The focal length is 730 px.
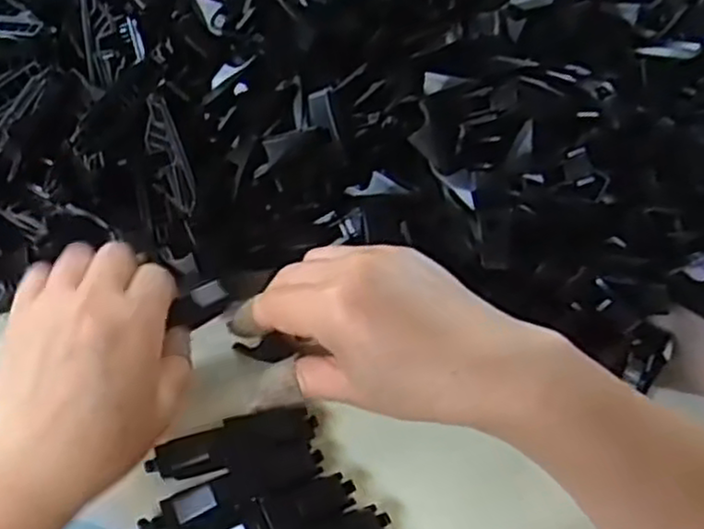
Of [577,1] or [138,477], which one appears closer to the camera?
[138,477]

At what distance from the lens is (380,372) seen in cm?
30.6

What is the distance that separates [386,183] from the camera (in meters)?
0.405

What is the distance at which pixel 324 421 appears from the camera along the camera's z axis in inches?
14.01

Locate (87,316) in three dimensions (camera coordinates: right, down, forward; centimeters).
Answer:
(-10.3, 2.0, 26.8)

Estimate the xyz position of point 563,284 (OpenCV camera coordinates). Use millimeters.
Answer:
(103, 12, 408)

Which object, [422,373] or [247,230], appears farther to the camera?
[247,230]

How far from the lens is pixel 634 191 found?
0.444 metres

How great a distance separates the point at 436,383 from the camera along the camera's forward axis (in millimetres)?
302

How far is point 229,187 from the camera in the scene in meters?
0.403

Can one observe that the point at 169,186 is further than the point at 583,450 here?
Yes

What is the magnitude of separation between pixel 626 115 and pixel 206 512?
1.051 ft

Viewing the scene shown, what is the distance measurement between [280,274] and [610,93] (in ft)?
0.761

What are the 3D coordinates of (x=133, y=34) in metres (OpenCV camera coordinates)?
(-0.133, -0.138, 0.432)

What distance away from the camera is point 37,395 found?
256mm

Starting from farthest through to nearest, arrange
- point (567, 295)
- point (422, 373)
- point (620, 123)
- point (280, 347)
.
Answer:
point (620, 123)
point (567, 295)
point (280, 347)
point (422, 373)

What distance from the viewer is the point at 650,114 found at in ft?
1.514

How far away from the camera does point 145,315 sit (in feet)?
0.924

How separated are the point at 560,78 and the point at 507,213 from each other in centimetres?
10.2

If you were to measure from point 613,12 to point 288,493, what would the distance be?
0.355 meters

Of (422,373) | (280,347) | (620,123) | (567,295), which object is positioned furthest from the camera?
(620,123)

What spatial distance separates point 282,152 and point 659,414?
0.213m

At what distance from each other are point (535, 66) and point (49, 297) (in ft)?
0.996
